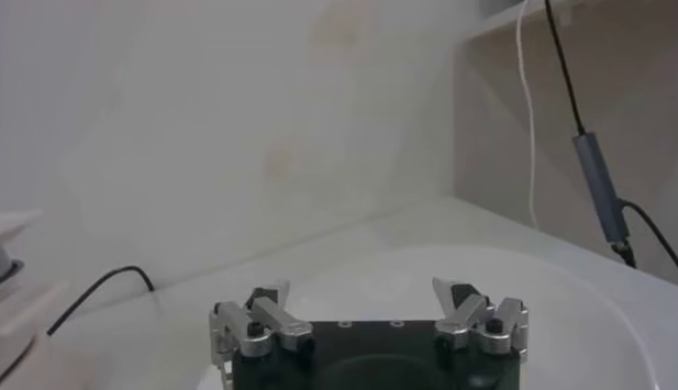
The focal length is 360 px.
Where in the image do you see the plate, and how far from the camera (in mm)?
[564, 313], 260 mm

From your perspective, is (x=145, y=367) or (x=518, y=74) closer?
(x=145, y=367)

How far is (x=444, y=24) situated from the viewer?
60.2 centimetres

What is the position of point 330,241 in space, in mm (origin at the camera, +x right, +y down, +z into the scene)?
(-14, 74, 582)

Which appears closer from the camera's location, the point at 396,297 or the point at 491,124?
the point at 396,297

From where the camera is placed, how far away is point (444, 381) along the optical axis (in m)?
0.126

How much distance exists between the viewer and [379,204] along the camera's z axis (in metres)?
0.638

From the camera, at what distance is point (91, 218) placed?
1.804 ft

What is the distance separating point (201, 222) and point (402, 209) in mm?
337

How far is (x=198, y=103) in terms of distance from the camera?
548mm

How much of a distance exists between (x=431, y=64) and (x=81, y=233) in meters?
0.615

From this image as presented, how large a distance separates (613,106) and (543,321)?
1.884ft

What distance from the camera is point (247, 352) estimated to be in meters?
0.141

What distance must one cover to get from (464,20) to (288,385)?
2.107 ft

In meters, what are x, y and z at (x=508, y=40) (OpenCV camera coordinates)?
(0.295, -0.270, 0.628)

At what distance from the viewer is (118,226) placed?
0.559 metres

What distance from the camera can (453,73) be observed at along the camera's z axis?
0.619 metres

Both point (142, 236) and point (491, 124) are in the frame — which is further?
point (491, 124)
